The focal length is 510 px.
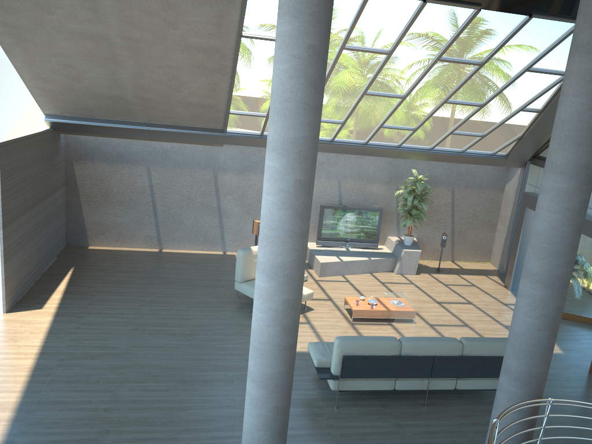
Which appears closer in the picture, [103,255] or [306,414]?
[306,414]

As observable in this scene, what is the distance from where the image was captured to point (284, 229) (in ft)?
12.3

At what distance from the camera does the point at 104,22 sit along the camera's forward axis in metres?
7.18

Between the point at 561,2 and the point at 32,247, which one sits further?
the point at 32,247

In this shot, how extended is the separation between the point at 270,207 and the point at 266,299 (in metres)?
0.71

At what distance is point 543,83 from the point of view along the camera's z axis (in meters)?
8.66

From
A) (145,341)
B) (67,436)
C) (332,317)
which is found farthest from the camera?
(332,317)

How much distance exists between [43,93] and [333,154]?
6358 millimetres

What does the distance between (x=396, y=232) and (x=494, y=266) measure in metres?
2.85

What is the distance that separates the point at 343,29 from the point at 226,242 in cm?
661

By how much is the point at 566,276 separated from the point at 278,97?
280 cm

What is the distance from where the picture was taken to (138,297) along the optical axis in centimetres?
944

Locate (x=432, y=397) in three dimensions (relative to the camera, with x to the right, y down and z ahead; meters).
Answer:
(1.90, 2.44, 7.13)

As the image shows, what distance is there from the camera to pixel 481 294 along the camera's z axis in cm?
1141

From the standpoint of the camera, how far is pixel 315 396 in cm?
688

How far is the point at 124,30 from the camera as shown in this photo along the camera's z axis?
736 centimetres

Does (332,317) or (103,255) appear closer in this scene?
(332,317)

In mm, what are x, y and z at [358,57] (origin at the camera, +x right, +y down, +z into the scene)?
(970, -2544, 7929)

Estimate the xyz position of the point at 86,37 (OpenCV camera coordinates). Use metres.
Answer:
(-3.08, -2.71, 7.53)

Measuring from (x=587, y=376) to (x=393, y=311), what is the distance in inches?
126

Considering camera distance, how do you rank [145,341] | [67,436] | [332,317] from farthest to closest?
1. [332,317]
2. [145,341]
3. [67,436]

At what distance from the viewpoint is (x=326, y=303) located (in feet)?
32.9

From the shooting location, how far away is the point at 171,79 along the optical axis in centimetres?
869
